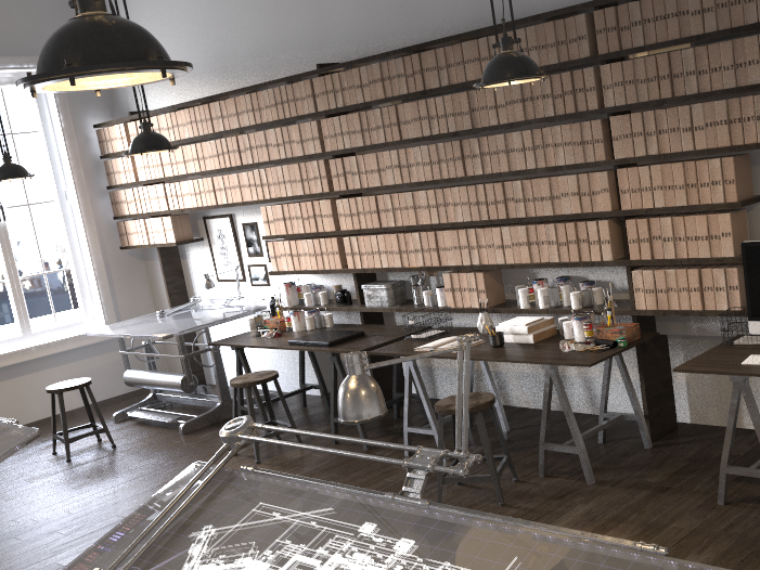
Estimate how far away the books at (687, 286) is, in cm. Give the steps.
Edges: (686, 268), (689, 310)
Physical size ≈ 22.3 cm
Apparent size = sqrt((689 - 686)^2 + (310 - 268)^2) = 42 px
Focal length ≈ 960 px
Depth = focal length * physical size / apparent size = 960 * 22.3 / 42 = 509.7 cm
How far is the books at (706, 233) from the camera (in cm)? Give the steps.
Edges: (706, 214), (709, 256)
Physical size ≈ 21.8 cm
Apparent size = sqrt((709 - 706)^2 + (256 - 214)^2) = 42 px
Depth = focal length * physical size / apparent size = 960 * 21.8 / 42 = 498.3 cm
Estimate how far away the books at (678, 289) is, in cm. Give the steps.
Edges: (675, 268), (679, 309)
Physical size ≈ 22.1 cm
Apparent size = sqrt((679 - 675)^2 + (309 - 268)^2) = 41 px
Depth = focal length * physical size / apparent size = 960 * 22.1 / 41 = 517.5 cm
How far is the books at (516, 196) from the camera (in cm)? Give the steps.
Edges: (512, 181), (518, 217)
Physical size ≈ 22.1 cm
Apparent size = sqrt((518 - 512)^2 + (217 - 181)^2) = 36 px
Depth = focal length * physical size / apparent size = 960 * 22.1 / 36 = 589.3 cm
